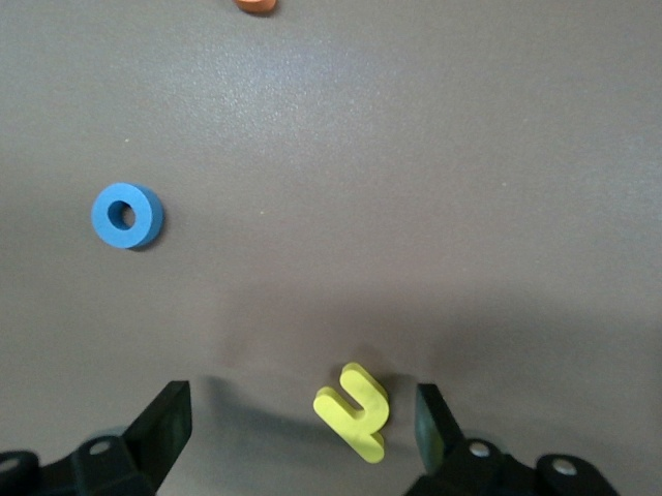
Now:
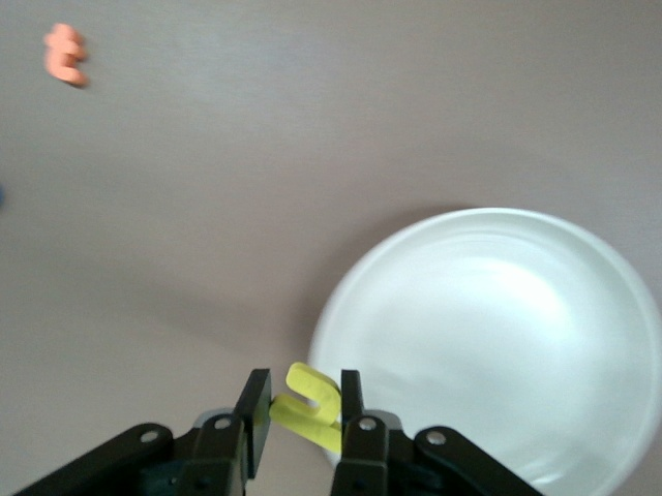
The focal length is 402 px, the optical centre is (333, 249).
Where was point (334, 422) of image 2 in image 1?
moved
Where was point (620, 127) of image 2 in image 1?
out of view
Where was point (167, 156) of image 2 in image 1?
[427, 101]
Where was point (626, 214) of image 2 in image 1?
out of view
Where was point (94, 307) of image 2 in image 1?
[331, 372]
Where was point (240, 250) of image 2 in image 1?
[577, 238]
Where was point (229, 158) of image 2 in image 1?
[538, 84]
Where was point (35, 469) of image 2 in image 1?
out of view
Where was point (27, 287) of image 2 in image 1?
[220, 355]
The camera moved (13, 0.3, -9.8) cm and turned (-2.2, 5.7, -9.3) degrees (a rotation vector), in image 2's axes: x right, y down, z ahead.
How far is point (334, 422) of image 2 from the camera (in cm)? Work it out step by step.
Same point in image 1: it moved, so can't triangulate
Depth ~ 15.3 cm
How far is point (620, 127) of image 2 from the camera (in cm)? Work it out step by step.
Same point in image 1: out of view, so can't triangulate
Depth ~ 23.3 cm
